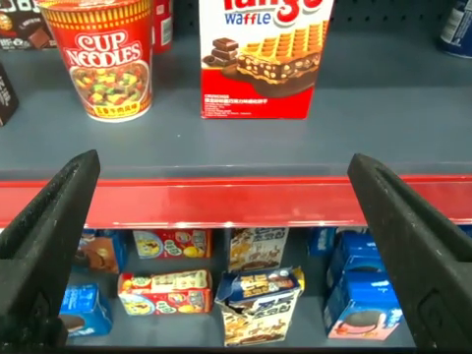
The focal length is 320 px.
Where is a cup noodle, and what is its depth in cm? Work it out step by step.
Location: (263, 34)
Edge pixels: (202, 59), (320, 59)
Apparent span = 320 − 202 = 118 px
Physical span ≈ 9.3 cm
Distance from the camera = focal length × physical span / apparent span = 320 × 9.3 / 118 = 25.2 cm
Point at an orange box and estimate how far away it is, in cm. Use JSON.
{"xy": [171, 293], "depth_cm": 51.9}
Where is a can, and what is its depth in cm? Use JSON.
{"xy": [98, 28], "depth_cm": 23.1}
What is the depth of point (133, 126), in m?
0.284
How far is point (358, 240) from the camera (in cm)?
51.0
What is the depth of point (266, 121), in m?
0.287
